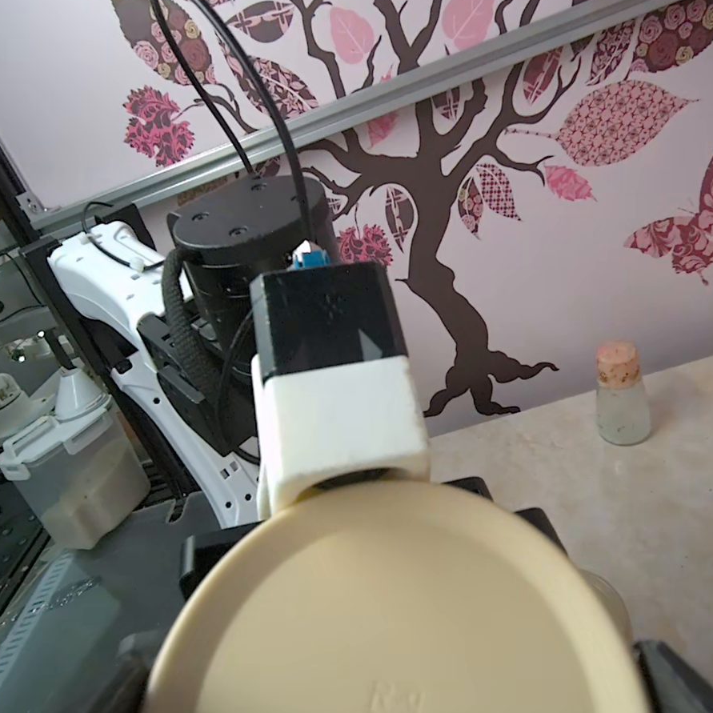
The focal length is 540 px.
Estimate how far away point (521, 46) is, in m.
0.602
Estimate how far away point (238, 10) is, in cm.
59.9
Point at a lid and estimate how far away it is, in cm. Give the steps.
Pixel: (394, 709)
Edge pixels: (151, 676), (638, 676)
Apparent size = 638 - 151 = 487 px
Actual size ≈ 7.8 cm
Depth = focal length × actual size / apparent size = 540 × 7.8 / 487 = 8.6 cm
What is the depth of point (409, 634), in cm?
9.0
